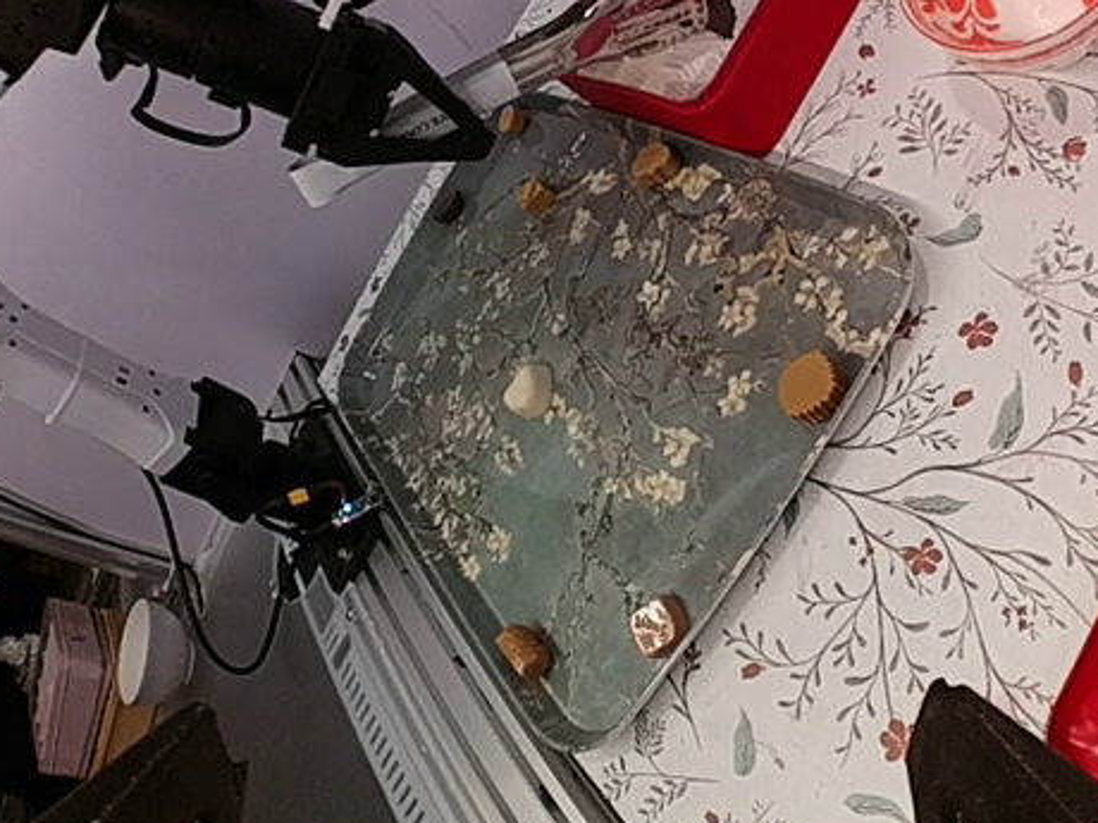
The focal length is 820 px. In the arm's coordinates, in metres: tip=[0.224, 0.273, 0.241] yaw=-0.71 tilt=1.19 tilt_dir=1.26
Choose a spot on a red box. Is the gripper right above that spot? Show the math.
Red box: at (743, 113)
Spot straight below the gripper: (1043, 733)
Offset right in the image: about -0.055 m
Offset up in the image: about 0.320 m
Image right, in the arm's axes = (cos(yaw), sin(yaw)) = (cos(-0.71), sin(-0.71)) = (0.758, -0.652)
Image up, in the arm's axes = (-sin(yaw), cos(yaw)) = (0.652, 0.758)
Move = offset right * image right + offset up * image up = -0.055 * (0.758, -0.652) + 0.320 * (0.652, 0.758) = (0.167, 0.278) m
Goal = tip + move = (0.224, 0.273) + (0.167, 0.278) = (0.391, 0.551) m
Length of the move = sqrt(0.167^2 + 0.278^2) = 0.324 m
Lined up (within 0.02 m)? 0.324 >= 0.02, so no
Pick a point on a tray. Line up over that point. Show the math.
Tray: at (669, 299)
Spot straight below the gripper: (1043, 733)
Offset right in the image: about -0.139 m
Offset up in the image: about 0.255 m
Image right, in the arm's axes = (cos(yaw), sin(yaw)) = (cos(-0.71), sin(-0.71)) = (0.758, -0.652)
Image up, in the arm's axes = (-sin(yaw), cos(yaw)) = (0.652, 0.758)
Move = offset right * image right + offset up * image up = -0.139 * (0.758, -0.652) + 0.255 * (0.652, 0.758) = (0.061, 0.284) m
Goal = tip + move = (0.224, 0.273) + (0.061, 0.284) = (0.285, 0.557) m
Length of the move = sqrt(0.061^2 + 0.284^2) = 0.290 m
Lined up to begin with (within 0.02 m)? 0.290 >= 0.02, so no
